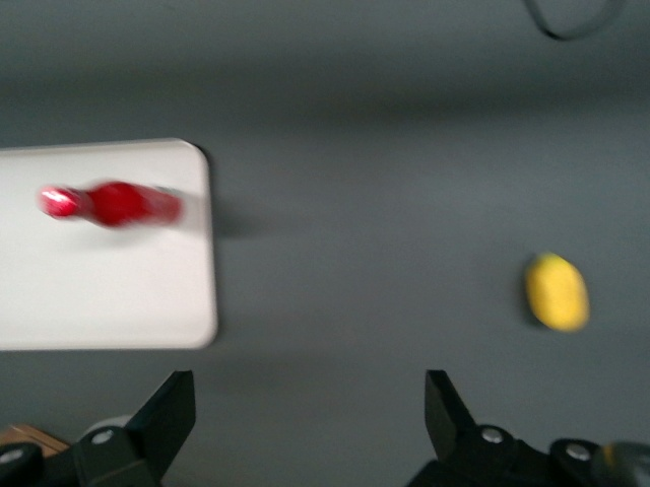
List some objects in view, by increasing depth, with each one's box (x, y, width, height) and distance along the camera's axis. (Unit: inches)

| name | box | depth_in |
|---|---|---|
| red bottle | [39, 181, 143, 46] | 13.1 |
| yellow lemon | [525, 254, 65, 78] | 17.2 |
| white tray | [0, 139, 217, 211] | 20.2 |

